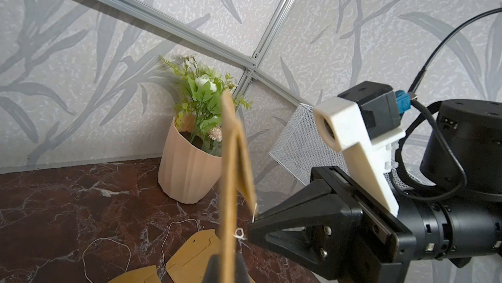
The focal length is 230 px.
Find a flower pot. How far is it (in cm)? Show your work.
Location: (188, 169)
Opposite edges: (163, 151), (210, 189)
Size in the image = sqrt((210 - 163)^2 + (189 - 151)^2) = 60 px
True size ≈ 16.2 cm
Distance from the camera = focal length * true size / size in the image = 230 * 16.2 / 60 = 62.1 cm
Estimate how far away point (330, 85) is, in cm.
72.0
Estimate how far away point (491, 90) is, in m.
0.51
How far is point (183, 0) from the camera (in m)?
0.56
